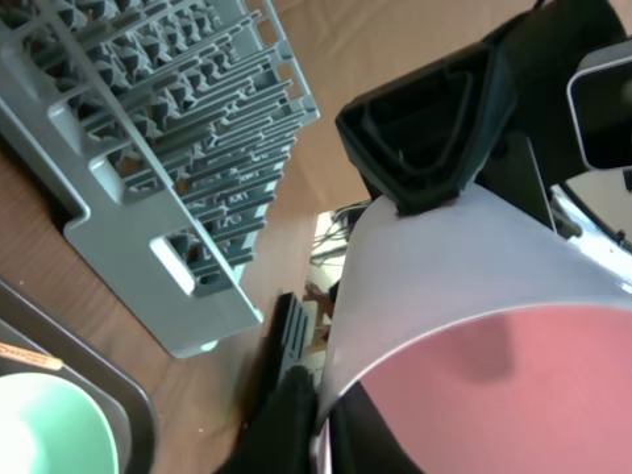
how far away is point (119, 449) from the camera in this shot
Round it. 0.31 m.
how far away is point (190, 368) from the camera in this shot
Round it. 0.41 m.
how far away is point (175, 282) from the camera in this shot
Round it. 0.34 m.
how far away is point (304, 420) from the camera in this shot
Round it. 0.07 m.
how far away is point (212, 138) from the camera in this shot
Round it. 0.53 m.
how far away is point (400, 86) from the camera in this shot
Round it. 0.15 m.
